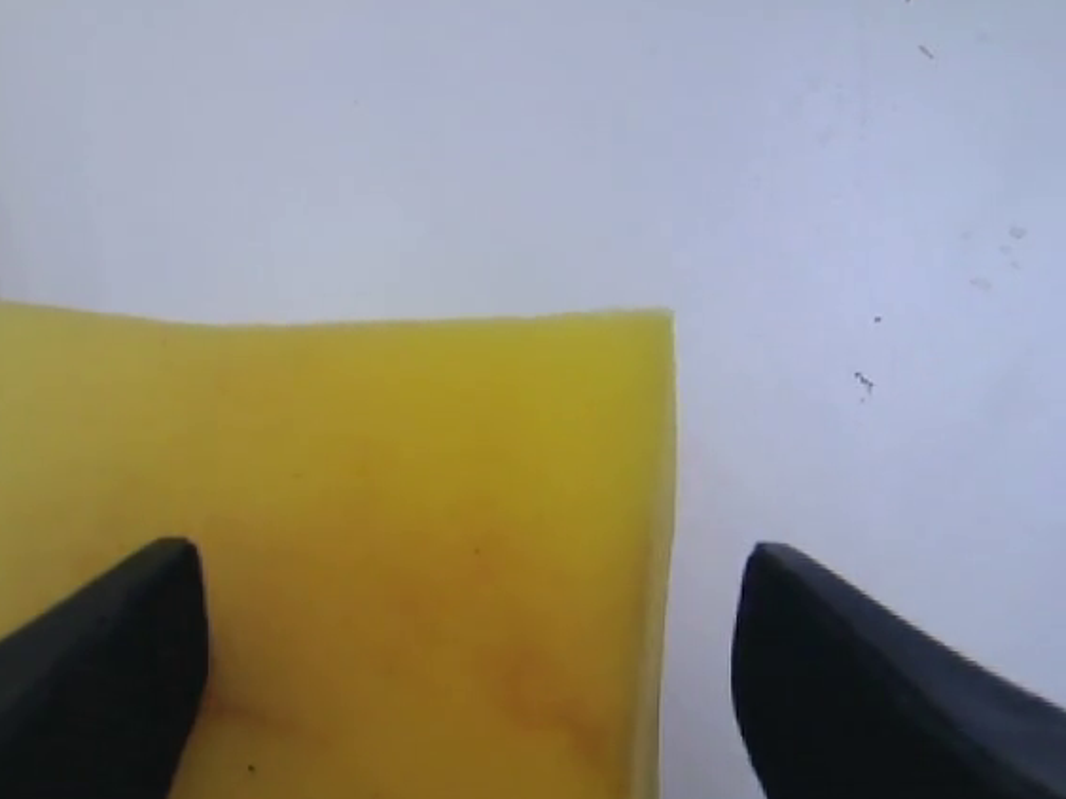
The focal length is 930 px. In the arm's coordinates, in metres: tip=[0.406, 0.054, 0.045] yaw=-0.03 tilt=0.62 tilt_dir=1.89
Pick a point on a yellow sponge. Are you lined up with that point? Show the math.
Yellow sponge: pixel (425, 508)
Where the gripper would land if lowered vertically: (470, 656)
Offset right in the image ≈ -0.008 m
Offset up in the image ≈ 0.020 m
Image right, in the arm's axes = (cos(yaw), sin(yaw)) = (cos(-0.03), sin(-0.03)) = (1.000, -0.030)
Image up, in the arm's axes = (-sin(yaw), cos(yaw)) = (0.030, 1.000)
Move = offset right * image right + offset up * image up = -0.008 * (1.000, -0.030) + 0.020 * (0.030, 1.000) = (-0.007, 0.020) m
New position = tip + move = (0.406, 0.054) + (-0.007, 0.020) = (0.399, 0.074) m
Length of the move = sqrt((-0.007)^2 + 0.020^2) = 0.021 m
Lined up (within 0.02 m)? 0.021 >= 0.02, so no
